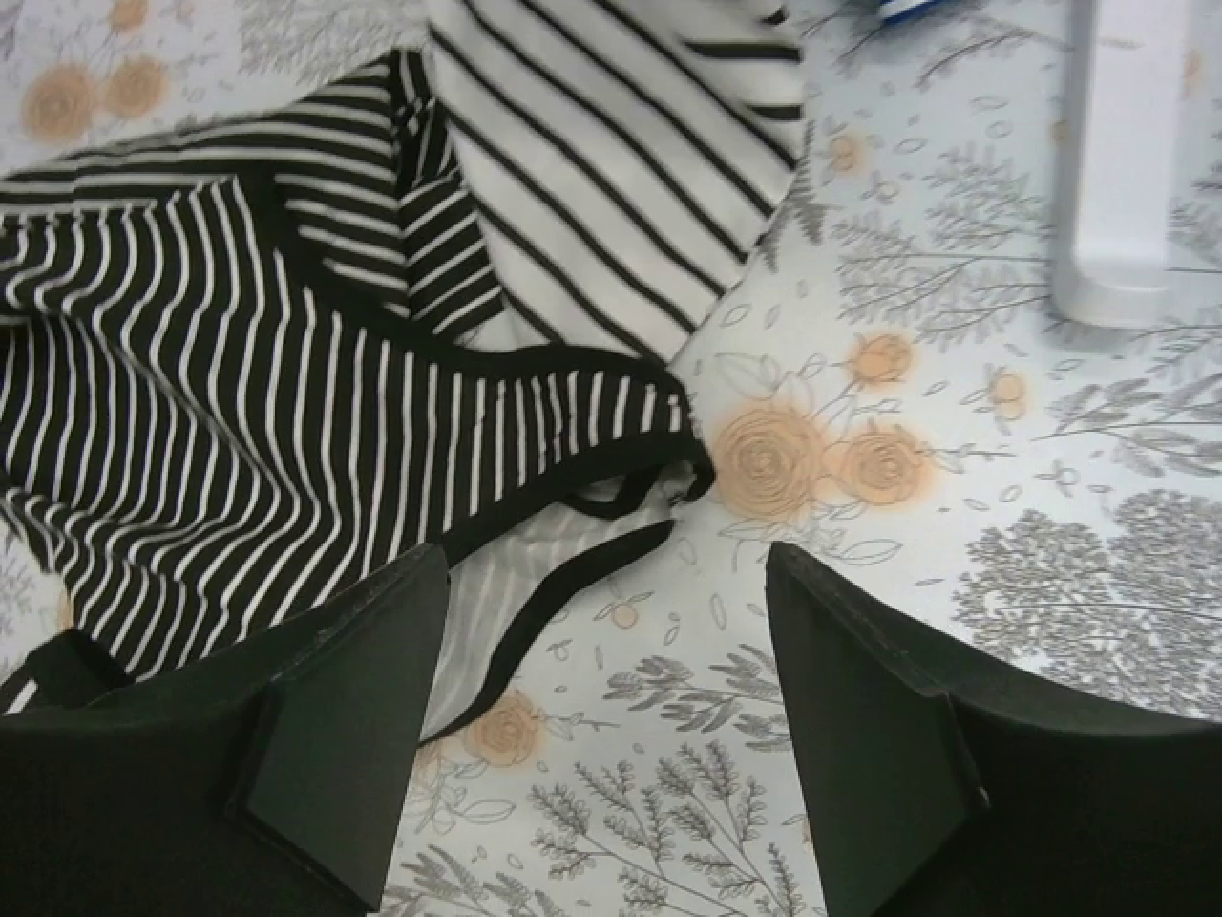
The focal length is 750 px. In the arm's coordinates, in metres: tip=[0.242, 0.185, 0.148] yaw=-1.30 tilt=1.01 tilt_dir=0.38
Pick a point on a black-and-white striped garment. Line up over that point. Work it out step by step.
Black-and-white striped garment: at (231, 434)
Going straight down, the gripper lands at: (676, 564)
Gap right in the image ≈ -0.154 m
Gap up in the image ≈ 0.046 m
Image right, in the arm's axes = (cos(yaw), sin(yaw)) = (cos(-1.30), sin(-1.30)) = (0.267, -0.964)
Image up, in the arm's axes = (-sin(yaw), cos(yaw)) = (0.964, 0.267)
Move = gap right * image right + gap up * image up = -0.154 * (0.267, -0.964) + 0.046 * (0.964, 0.267) = (0.003, 0.161) m
Goal = tip + move = (0.242, 0.185) + (0.003, 0.161) = (0.245, 0.346) m
Distance to move = sqrt(0.003^2 + 0.161^2) = 0.161 m
Already lined up (within 0.02 m)? 0.161 >= 0.02, so no
